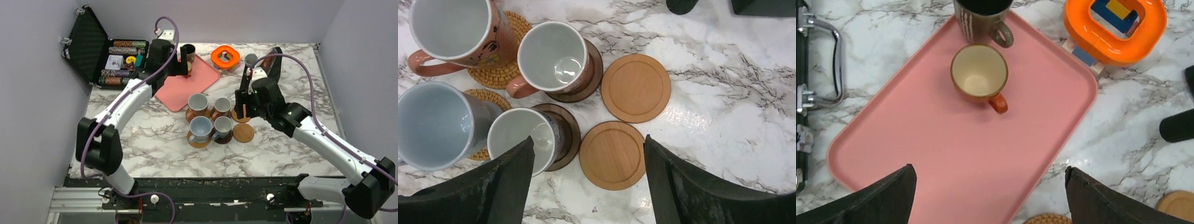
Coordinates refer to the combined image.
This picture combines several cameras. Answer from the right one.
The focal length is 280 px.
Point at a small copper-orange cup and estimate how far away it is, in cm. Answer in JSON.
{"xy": [980, 73], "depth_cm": 31.5}
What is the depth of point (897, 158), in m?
0.334
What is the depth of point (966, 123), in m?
0.354
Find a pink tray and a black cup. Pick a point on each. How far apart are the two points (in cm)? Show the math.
Pink tray: at (964, 157), depth ≈ 34.6 cm
Black cup: at (982, 0), depth ≈ 33.1 cm
Offset across the image ≈ 18.9 cm
Depth offset = 34.6 − 33.1 = 1.5 cm
Straight-line distance = √(offset across the image² + depth offset²) = √(18.9² + 1.5²) = 19.0 cm
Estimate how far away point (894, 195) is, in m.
0.121
